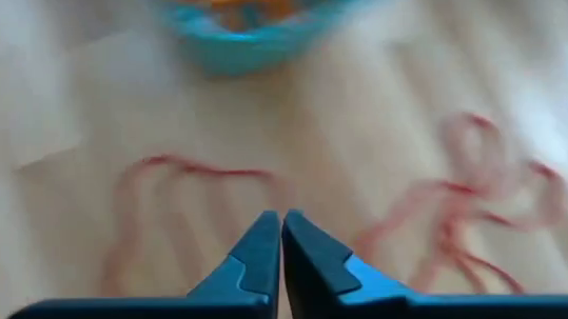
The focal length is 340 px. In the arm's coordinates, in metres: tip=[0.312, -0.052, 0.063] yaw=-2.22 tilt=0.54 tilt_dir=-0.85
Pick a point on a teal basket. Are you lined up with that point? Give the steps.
Teal basket: at (232, 54)
Spot straight below the gripper: (255, 224)
Error right in the picture ~ -0.016 m
Error up in the picture ~ 0.074 m
Picture right, in the arm's axes = (cos(yaw), sin(yaw)) = (cos(-2.22), sin(-2.22)) = (-0.605, -0.797)
Picture up, in the arm's axes = (-sin(yaw), cos(yaw)) = (0.797, -0.605)
Move = error right * picture right + error up * picture up = -0.016 * (-0.605, -0.797) + 0.074 * (0.797, -0.605) = (0.069, -0.032) m
New position = tip + move = (0.312, -0.052) + (0.069, -0.032) = (0.381, -0.084) m
Distance to move = sqrt(0.069**2 + (-0.032)**2) = 0.076 m
Lined up (within 0.02 m)? 0.076 >= 0.02, so no
